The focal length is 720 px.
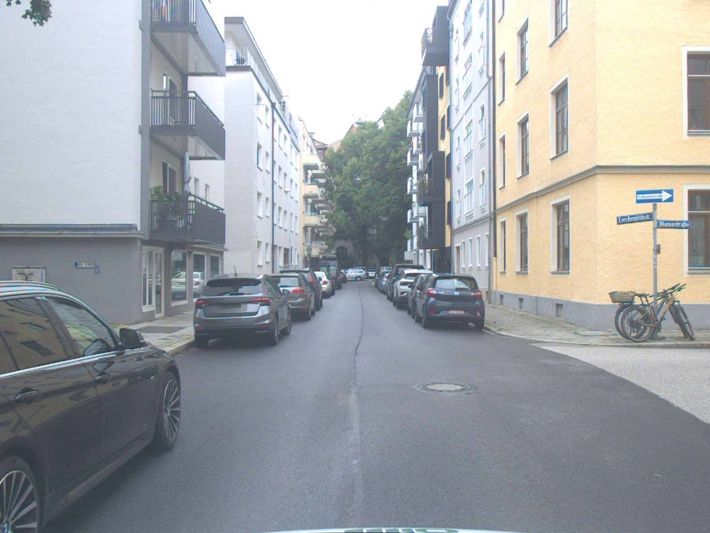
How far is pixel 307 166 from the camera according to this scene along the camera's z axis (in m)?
70.3

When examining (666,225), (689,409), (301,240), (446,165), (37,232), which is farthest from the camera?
(301,240)

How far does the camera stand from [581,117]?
19.2 m

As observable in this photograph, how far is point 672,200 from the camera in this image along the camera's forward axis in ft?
58.7

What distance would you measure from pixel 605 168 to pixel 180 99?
46.7 feet

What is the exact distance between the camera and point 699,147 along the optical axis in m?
17.9

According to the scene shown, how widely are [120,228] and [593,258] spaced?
12372 mm

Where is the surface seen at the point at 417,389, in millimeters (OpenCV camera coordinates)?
(790, 1473, 8986)

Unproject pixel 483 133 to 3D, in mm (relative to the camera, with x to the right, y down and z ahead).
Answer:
(5989, -5882, 33276)

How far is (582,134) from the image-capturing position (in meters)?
19.1

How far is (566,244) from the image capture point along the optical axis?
21304 millimetres

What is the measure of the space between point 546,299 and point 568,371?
1281cm

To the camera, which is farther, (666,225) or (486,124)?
(486,124)

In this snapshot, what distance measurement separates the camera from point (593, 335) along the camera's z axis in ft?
55.1

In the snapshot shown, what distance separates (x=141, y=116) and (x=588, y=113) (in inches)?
472

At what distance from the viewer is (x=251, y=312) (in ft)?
47.7

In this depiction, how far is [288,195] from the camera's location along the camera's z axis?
2292 inches

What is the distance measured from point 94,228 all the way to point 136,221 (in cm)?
110

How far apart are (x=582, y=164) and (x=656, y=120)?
2.10 m

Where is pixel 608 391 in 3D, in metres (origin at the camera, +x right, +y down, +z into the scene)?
(3.10, 1.46, 8.73)

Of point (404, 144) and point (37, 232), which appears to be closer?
point (37, 232)

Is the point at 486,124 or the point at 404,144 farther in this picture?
the point at 404,144

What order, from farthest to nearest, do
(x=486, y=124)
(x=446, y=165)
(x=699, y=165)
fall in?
(x=446, y=165) > (x=486, y=124) > (x=699, y=165)
